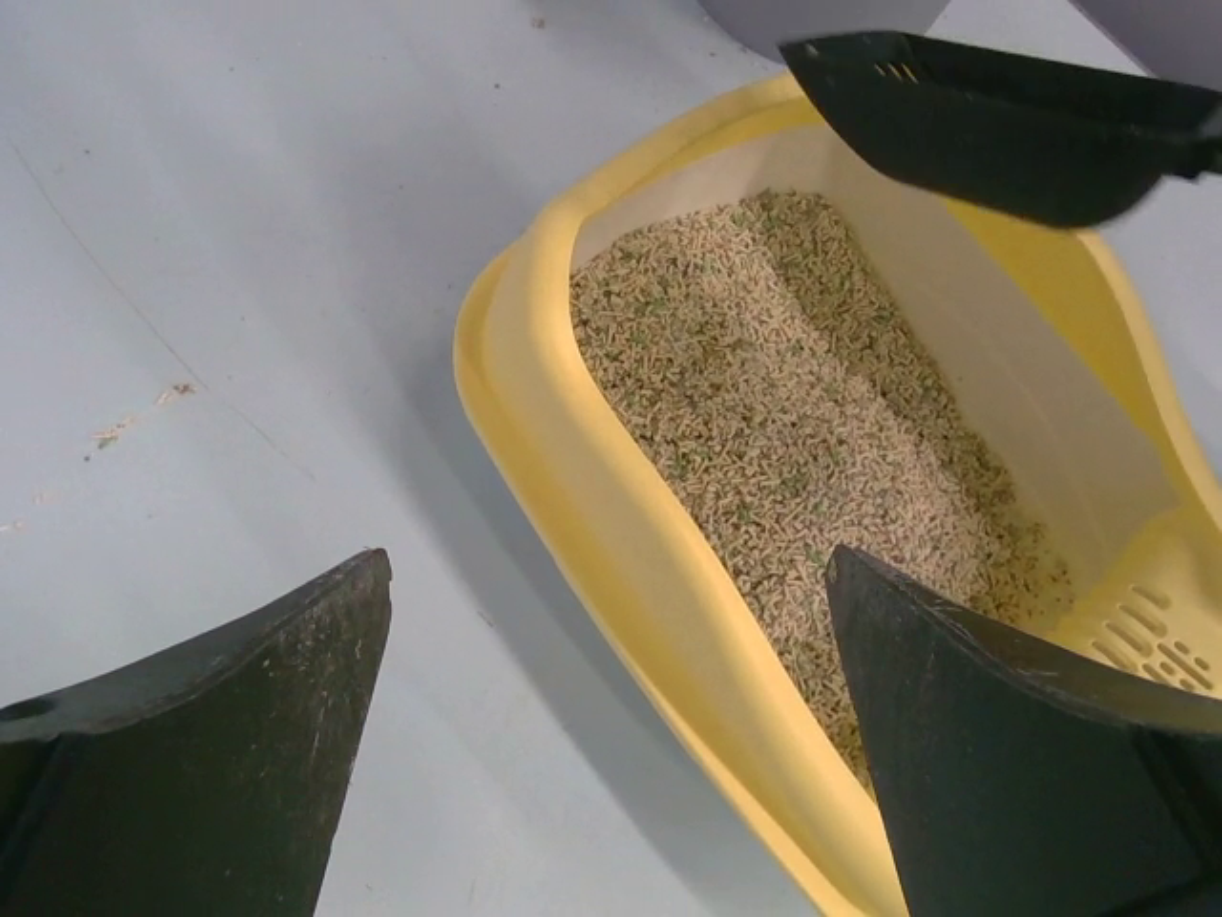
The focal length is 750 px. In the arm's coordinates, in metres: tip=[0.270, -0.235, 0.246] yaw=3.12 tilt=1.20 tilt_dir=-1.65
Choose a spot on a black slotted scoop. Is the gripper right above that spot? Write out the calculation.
Black slotted scoop: pixel (1041, 142)
Going straight down, the gripper lands at: (544, 647)
Error right in the picture ≈ 0.105 m
Error up in the picture ≈ 0.100 m
Picture right, in the arm's axes = (cos(yaw), sin(yaw)) = (cos(3.12), sin(3.12)) = (-1.000, 0.022)
Picture up, in the arm's axes = (-sin(yaw), cos(yaw)) = (-0.022, -1.000)
Move = error right × picture right + error up × picture up = 0.105 × (-1.000, 0.022) + 0.100 × (-0.022, -1.000) = (-0.107, -0.098) m
New position = tip + move = (0.270, -0.235) + (-0.107, -0.098) = (0.163, -0.333) m
Distance to move = √((-0.107)² + (-0.098)²) = 0.145 m
Lined up (within 0.02 m)? 0.145 ≥ 0.02, so no
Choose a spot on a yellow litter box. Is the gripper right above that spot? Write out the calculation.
Yellow litter box: pixel (1028, 316)
Going straight down, the gripper lands at: (544, 647)
Error right in the picture ≈ 0.240 m
Error up in the picture ≈ 0.160 m
Picture right, in the arm's axes = (cos(yaw), sin(yaw)) = (cos(3.12), sin(3.12)) = (-1.000, 0.022)
Picture up, in the arm's axes = (-sin(yaw), cos(yaw)) = (-0.022, -1.000)
Move = error right × picture right + error up × picture up = 0.240 × (-1.000, 0.022) + 0.160 × (-0.022, -1.000) = (-0.244, -0.155) m
New position = tip + move = (0.270, -0.235) + (-0.244, -0.155) = (0.026, -0.390) m
Distance to move = √((-0.244)² + (-0.155)²) = 0.289 m
Lined up (within 0.02 m)? 0.289 ≥ 0.02, so no
